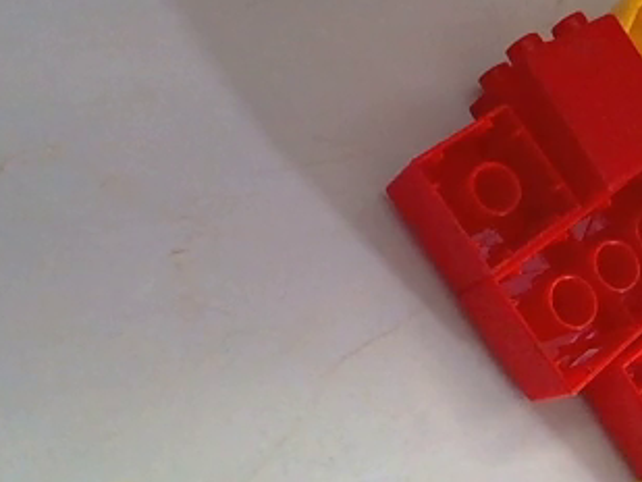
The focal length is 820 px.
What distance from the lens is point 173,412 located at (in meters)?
0.178

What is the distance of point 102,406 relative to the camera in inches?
6.88

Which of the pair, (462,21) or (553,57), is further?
(462,21)

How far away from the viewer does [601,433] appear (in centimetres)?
20.2

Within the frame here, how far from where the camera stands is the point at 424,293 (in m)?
0.200

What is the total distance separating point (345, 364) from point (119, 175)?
6.8cm

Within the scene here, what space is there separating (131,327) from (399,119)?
8.5 centimetres

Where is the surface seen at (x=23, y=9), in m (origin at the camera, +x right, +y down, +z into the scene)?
(-0.069, -0.054, 0.193)

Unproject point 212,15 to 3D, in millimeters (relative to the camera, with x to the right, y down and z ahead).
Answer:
(-27, -57, 206)

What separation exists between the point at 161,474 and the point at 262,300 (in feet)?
0.143

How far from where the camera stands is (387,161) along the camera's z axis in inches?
8.15

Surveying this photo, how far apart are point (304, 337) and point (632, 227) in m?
0.084

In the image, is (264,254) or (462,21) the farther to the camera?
(462,21)

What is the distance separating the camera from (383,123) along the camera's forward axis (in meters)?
0.210

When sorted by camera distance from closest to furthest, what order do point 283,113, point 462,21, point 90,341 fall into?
point 90,341
point 283,113
point 462,21

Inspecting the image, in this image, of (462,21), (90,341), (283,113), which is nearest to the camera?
(90,341)

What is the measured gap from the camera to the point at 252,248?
192 mm

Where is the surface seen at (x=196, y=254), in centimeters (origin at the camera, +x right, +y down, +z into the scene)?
(-2.8, 0.3, 18.8)

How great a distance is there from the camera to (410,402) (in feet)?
0.630

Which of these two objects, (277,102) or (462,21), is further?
(462,21)

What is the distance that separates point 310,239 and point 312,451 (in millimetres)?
49

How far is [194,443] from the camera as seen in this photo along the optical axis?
0.582 ft

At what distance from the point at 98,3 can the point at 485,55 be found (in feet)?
0.336
